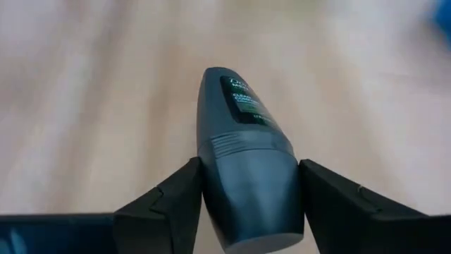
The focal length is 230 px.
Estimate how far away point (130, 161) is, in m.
0.146
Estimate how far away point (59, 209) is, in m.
0.126
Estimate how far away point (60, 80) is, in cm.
17.2
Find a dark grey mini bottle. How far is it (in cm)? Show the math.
Position in the image: (244, 149)
Edge pixels: (204, 165), (292, 152)
Size in the image = sqrt((292 - 204)^2 + (165 - 152)^2) = 89 px
Actual size ≈ 3.6 cm
Distance = focal length * actual size / size in the image = 230 * 3.6 / 89 = 9.3 cm
